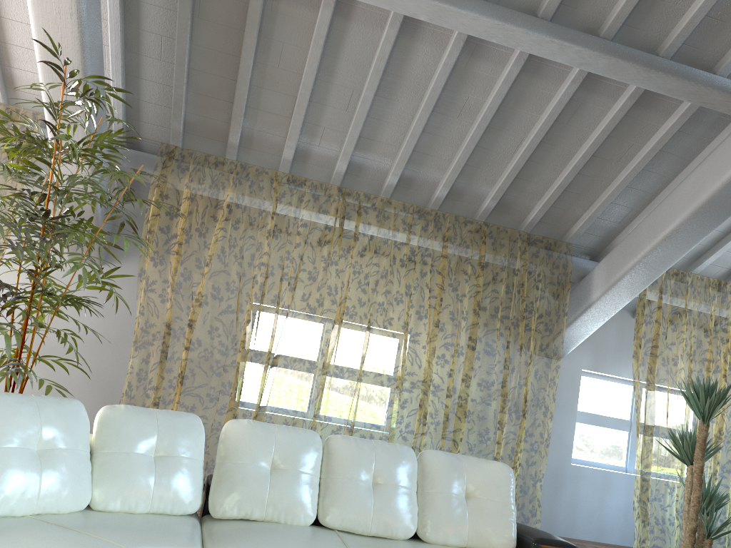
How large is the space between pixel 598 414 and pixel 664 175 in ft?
8.71

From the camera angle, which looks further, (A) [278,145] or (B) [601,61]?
(A) [278,145]

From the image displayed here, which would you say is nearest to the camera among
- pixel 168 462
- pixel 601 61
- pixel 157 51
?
pixel 168 462

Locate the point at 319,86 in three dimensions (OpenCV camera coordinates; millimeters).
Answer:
(-324, -1321, 4461)

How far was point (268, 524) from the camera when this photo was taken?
2688 mm

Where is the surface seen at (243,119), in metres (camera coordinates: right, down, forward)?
(-0.91, -1.16, 4.75)

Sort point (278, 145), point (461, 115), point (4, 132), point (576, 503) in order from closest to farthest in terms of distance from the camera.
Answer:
point (4, 132) < point (461, 115) < point (278, 145) < point (576, 503)

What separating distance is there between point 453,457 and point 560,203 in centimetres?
286

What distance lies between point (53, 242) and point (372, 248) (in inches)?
303

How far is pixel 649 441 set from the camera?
803 inches

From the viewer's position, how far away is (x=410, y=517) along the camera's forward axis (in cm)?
291

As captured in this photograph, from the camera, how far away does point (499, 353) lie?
10795 millimetres

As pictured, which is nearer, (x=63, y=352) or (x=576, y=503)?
(x=63, y=352)

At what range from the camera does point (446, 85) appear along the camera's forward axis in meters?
4.39

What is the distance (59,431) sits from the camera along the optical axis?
95.0 inches

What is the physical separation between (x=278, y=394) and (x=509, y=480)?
630 cm

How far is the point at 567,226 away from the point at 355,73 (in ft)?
7.76

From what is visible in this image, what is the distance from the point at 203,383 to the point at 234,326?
1065 mm

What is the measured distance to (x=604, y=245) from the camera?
5689 millimetres

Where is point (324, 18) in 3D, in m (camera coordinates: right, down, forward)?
(-0.26, -1.60, 3.96)

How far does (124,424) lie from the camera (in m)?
2.65

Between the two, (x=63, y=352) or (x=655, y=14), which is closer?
(x=655, y=14)

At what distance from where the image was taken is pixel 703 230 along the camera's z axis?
4592 millimetres
